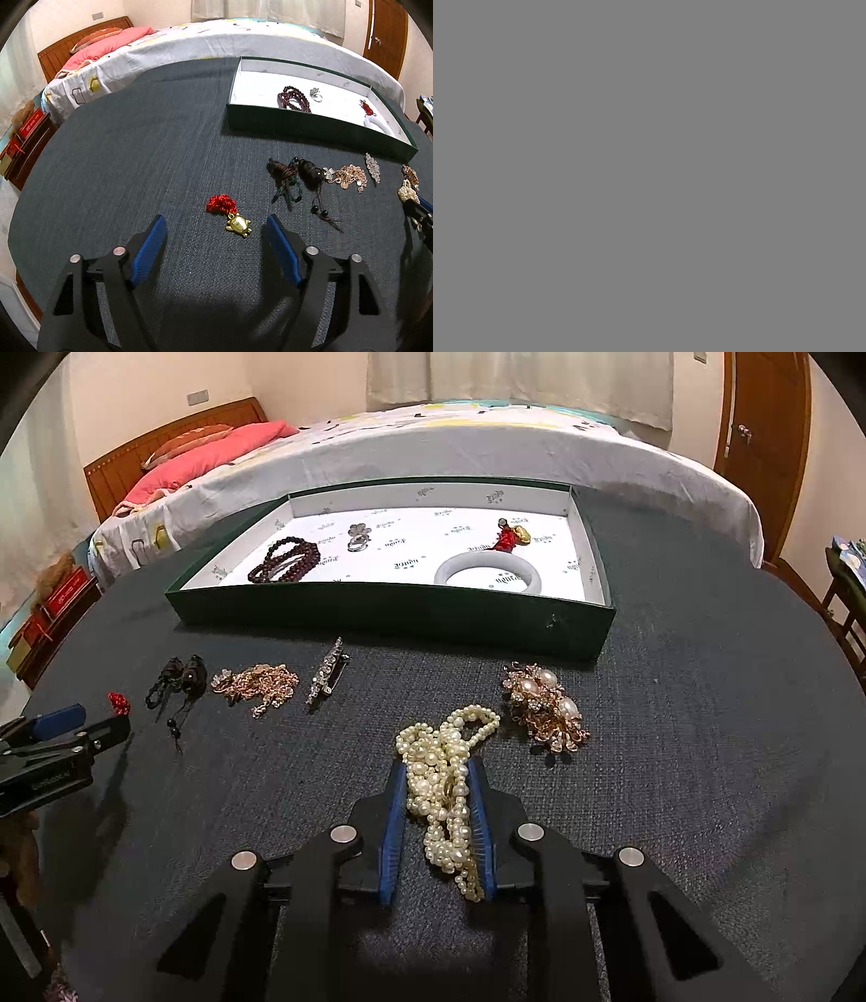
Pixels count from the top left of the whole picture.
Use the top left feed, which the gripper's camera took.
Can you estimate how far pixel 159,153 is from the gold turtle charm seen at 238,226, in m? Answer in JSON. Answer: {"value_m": 0.116}
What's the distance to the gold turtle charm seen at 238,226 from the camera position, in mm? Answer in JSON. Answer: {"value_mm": 119}
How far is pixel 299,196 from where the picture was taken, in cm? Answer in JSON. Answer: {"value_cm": 13.3}
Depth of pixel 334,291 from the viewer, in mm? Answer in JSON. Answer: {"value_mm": 82}
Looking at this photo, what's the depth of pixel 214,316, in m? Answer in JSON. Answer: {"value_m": 0.086}
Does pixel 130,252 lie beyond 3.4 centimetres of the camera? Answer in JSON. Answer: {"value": true}
